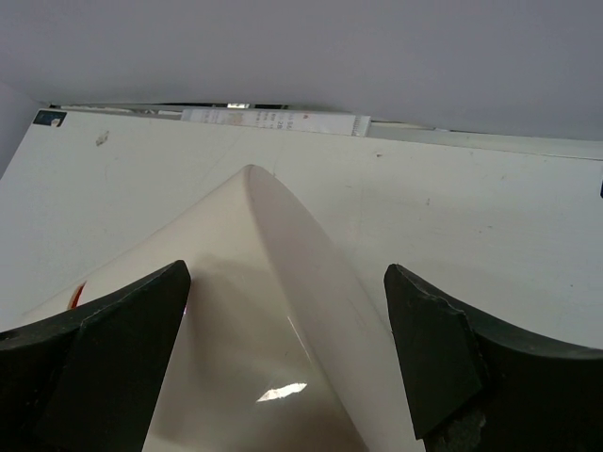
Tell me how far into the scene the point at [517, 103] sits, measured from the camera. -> 35.3 cm
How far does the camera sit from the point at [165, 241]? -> 17.3 cm
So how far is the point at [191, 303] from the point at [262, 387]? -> 4.6 cm
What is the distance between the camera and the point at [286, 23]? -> 36.0 cm
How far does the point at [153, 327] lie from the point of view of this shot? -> 11.5 cm
